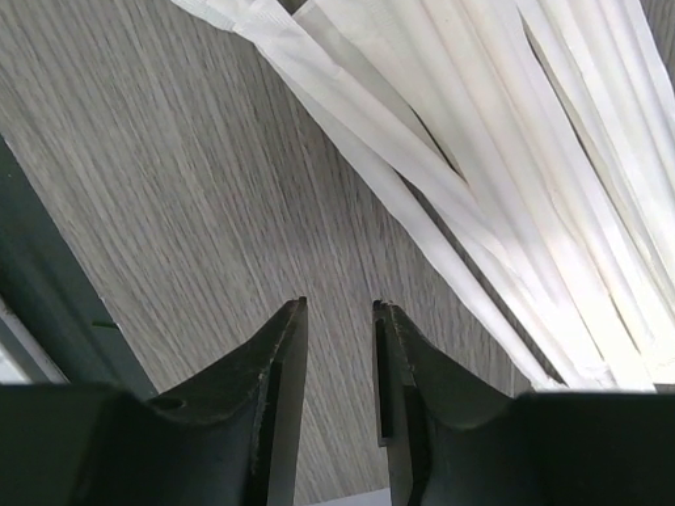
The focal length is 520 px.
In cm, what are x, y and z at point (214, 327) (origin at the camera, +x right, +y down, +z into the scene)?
(-4.8, 2.9, 20.2)

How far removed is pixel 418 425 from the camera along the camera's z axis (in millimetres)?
71

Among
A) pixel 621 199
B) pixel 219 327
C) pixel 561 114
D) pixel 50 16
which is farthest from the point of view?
pixel 219 327

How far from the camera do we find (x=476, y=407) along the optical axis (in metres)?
0.075

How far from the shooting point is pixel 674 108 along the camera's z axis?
0.167 metres

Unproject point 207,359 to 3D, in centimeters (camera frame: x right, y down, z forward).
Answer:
(-5.3, 4.4, 21.2)

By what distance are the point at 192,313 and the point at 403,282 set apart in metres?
0.082

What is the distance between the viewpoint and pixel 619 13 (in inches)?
5.75

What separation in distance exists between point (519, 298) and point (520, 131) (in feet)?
0.250

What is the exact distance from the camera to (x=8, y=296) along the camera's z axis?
0.673 feet

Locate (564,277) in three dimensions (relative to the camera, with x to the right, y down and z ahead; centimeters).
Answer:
(8.7, 0.9, 19.5)

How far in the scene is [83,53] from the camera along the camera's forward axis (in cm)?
14.0

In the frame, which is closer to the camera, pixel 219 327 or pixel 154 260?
pixel 154 260

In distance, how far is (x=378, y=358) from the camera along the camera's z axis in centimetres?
13.4

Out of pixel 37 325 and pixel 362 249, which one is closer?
pixel 362 249

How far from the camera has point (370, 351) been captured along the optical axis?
0.220 meters

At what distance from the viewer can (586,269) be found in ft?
0.630

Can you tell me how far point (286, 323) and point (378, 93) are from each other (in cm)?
7.1

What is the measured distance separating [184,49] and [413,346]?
0.334 feet

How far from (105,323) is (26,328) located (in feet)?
0.103

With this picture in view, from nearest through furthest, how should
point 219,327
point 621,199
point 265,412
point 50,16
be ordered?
point 265,412 → point 50,16 → point 621,199 → point 219,327

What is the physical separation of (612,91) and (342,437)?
19.0cm

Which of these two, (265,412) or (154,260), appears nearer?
(265,412)
